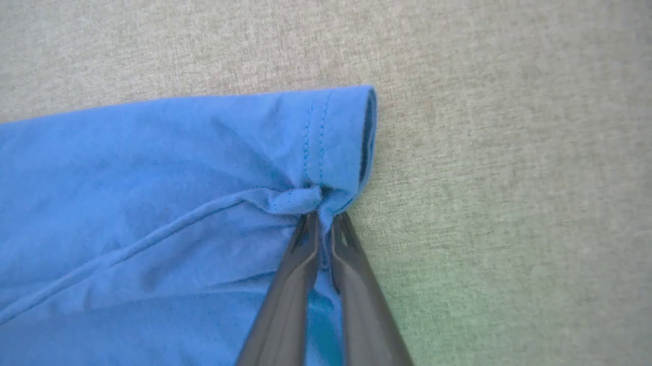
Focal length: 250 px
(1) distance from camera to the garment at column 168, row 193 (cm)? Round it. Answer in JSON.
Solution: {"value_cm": 10}
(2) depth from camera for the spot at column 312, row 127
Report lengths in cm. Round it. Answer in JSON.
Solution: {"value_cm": 8}
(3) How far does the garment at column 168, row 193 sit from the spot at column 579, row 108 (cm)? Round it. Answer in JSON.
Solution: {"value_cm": 16}
